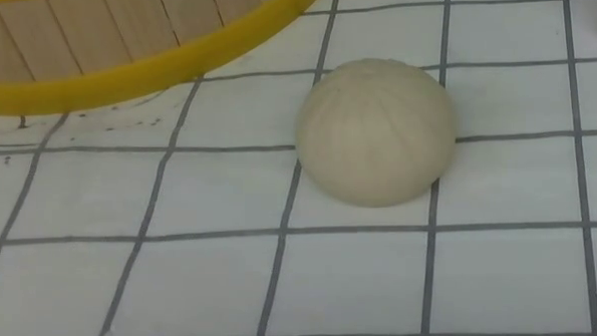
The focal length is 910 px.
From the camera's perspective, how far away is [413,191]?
28.5 cm

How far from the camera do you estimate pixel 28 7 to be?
33.4 cm

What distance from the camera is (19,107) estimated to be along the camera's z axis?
0.37m

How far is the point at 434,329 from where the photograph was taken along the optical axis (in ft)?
0.83

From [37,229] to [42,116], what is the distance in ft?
0.20

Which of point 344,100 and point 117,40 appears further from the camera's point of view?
point 117,40

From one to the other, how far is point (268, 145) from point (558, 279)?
119mm

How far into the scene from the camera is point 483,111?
30.6 cm

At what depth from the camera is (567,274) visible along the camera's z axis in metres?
0.25

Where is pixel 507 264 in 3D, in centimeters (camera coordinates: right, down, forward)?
(6.0, 2.8, 25.8)

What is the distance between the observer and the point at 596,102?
0.30 m

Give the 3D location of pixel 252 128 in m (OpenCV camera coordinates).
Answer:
(-0.016, -0.014, 0.334)

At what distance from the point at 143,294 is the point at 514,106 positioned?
0.13 meters

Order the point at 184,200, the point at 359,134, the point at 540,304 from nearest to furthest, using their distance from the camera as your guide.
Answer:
1. the point at 540,304
2. the point at 359,134
3. the point at 184,200

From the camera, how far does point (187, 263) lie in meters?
0.30

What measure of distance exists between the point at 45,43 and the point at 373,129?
13.7cm

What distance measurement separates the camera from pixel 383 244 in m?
0.28

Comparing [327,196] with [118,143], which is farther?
[118,143]

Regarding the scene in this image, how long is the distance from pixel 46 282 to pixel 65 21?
0.308ft

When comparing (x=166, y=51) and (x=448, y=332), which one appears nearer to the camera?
(x=448, y=332)

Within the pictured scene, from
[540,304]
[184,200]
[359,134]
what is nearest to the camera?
[540,304]

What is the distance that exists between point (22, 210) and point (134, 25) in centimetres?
7.7

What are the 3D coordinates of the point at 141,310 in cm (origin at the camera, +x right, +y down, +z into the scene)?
(-4.7, 4.3, 28.9)
